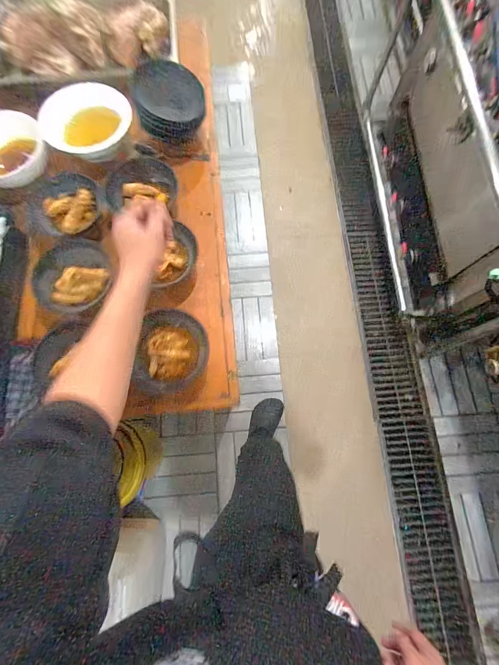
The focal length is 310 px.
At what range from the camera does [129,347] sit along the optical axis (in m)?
0.453

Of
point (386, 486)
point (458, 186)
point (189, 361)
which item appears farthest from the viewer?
point (386, 486)

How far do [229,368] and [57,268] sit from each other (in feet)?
1.547

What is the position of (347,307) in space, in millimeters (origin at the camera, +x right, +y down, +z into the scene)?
(458, -116, 1464)

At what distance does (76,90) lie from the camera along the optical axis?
823 mm

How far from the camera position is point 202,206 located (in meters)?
0.789

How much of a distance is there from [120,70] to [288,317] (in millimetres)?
1080

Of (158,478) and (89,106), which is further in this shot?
(158,478)

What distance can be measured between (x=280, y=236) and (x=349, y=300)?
514 millimetres

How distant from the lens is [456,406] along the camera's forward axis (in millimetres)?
1314

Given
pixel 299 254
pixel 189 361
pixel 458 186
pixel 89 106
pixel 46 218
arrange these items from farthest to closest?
pixel 299 254 → pixel 458 186 → pixel 89 106 → pixel 46 218 → pixel 189 361

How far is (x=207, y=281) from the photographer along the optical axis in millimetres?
740

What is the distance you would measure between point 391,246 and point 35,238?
4.438ft

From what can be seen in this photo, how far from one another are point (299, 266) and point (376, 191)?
1.711 feet

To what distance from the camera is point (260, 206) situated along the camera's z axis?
68.71 inches

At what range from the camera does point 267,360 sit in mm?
1437

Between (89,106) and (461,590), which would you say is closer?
(89,106)

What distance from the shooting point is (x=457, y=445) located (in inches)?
51.41

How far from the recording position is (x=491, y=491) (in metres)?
1.228

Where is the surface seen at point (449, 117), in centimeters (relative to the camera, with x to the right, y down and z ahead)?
(78.8, -84.8, 123.5)

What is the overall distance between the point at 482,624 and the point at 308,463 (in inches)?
32.77

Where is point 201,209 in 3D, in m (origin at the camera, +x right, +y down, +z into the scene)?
(-0.120, -0.309, 0.785)

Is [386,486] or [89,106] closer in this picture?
[89,106]
